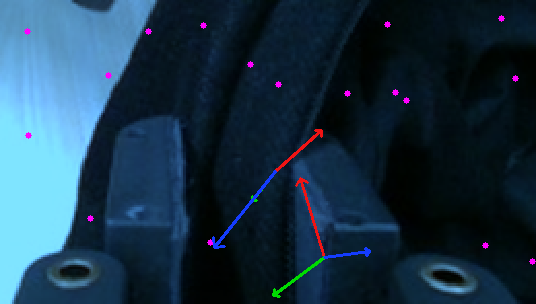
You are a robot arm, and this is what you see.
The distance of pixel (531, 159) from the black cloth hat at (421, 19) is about 0.054 m.
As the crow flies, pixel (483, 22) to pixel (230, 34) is 0.090 m.
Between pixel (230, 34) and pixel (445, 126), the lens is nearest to pixel (230, 34).
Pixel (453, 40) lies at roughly 0.156 m from the camera.
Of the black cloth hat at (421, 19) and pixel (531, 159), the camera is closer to the black cloth hat at (421, 19).
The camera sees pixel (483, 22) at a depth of 0.159 m.
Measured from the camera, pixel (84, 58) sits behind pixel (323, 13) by 0.240 m.
